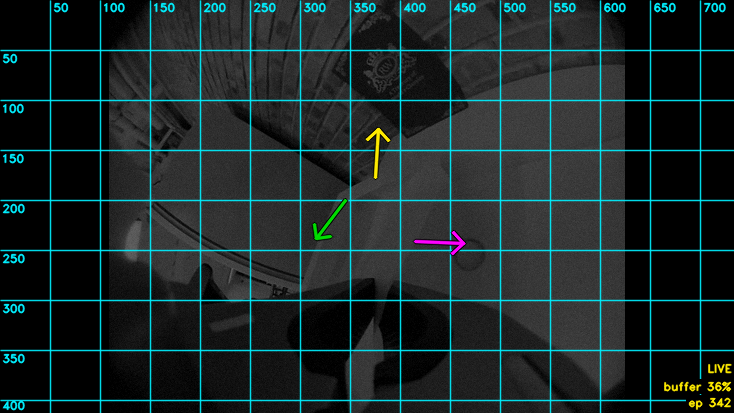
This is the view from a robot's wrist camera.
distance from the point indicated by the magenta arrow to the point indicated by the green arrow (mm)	572
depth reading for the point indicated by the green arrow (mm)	572
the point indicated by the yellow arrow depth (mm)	367
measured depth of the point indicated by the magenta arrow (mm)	104
